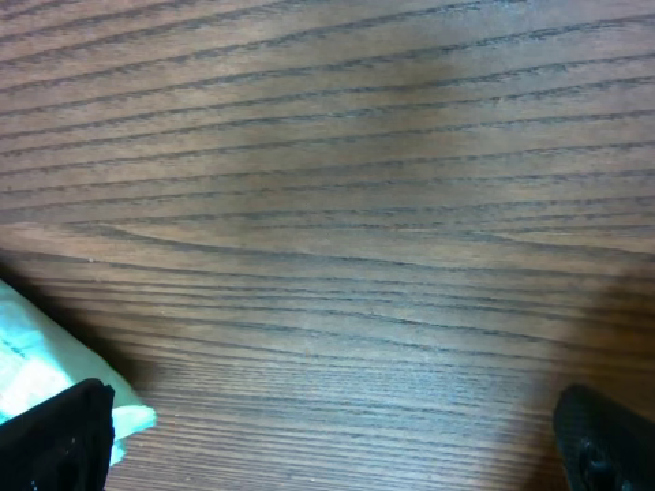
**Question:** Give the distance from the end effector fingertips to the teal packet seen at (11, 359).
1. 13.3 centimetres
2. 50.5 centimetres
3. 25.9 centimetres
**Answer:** 1.

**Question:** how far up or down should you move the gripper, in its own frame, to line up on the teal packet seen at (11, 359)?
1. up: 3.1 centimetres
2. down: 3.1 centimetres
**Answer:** 2.

